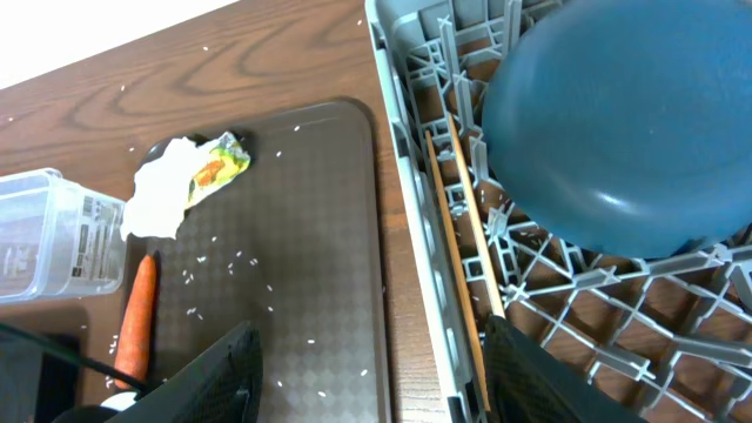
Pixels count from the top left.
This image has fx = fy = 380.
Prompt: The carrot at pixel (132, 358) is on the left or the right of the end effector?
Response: left

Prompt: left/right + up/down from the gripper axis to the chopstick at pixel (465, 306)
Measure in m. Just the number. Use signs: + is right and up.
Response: 0.074, -0.128

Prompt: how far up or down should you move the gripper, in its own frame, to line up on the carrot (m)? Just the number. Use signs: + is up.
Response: -0.228

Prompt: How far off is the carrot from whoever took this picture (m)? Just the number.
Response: 0.386

